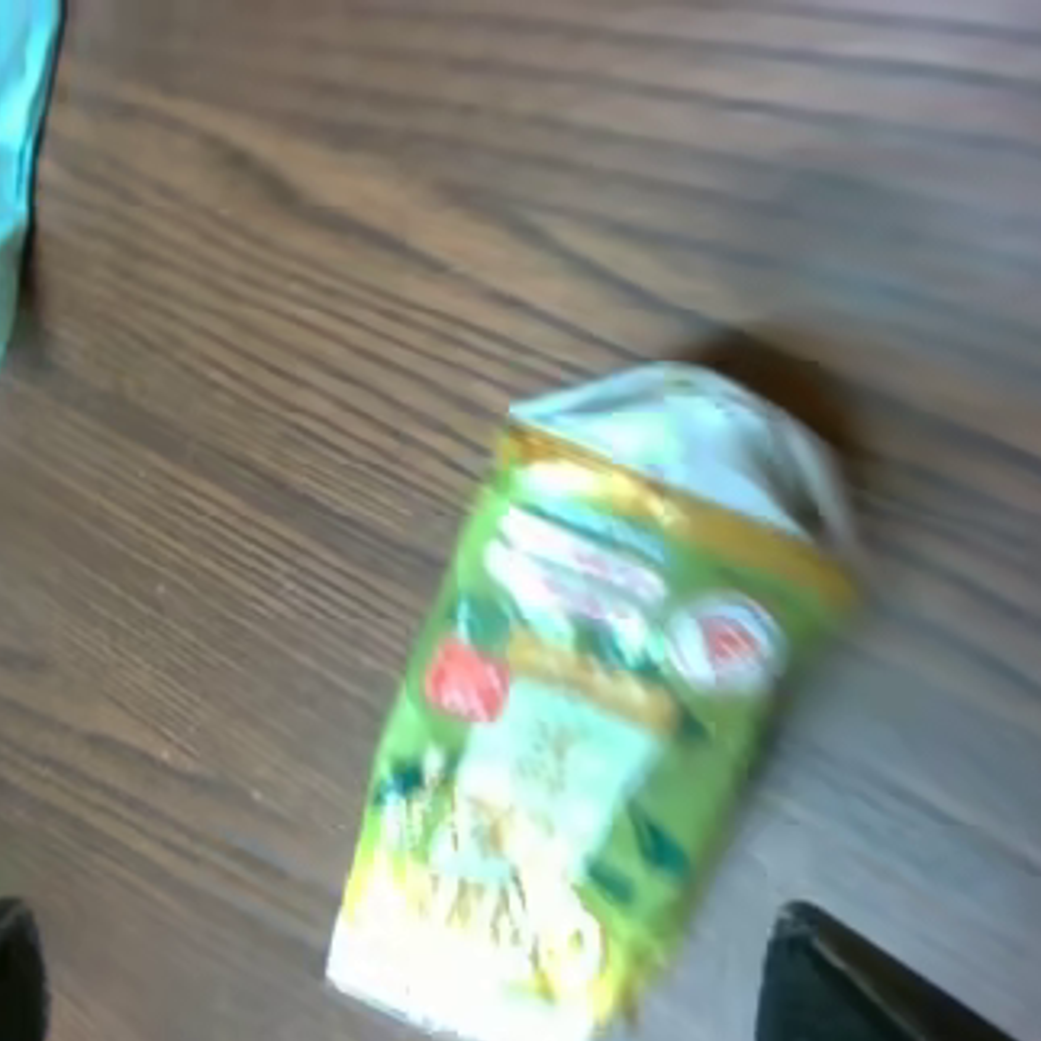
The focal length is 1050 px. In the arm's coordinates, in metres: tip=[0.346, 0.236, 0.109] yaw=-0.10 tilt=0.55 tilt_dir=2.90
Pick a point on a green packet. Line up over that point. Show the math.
Green packet: at (646, 591)
Spot straight below the gripper: (643, 680)
Error right in the image ≈ 0.000 m
Error up in the image ≈ 0.014 m
Image right, in the arm's axes = (cos(yaw), sin(yaw)) = (cos(-0.10), sin(-0.10)) = (0.995, -0.100)
Image up, in the arm's axes = (-sin(yaw), cos(yaw)) = (0.100, 0.995)
Move = error right * image right + error up * image up = 0.000 * (0.995, -0.100) + 0.014 * (0.100, 0.995) = (0.001, 0.014) m
Target = tip + move = (0.346, 0.236) + (0.001, 0.014) = (0.347, 0.250) m
Length of the move = sqrt(0.001^2 + 0.014^2) = 0.014 m
Lined up to begin with (within 0.02 m)? 0.014 < 0.02, so yes
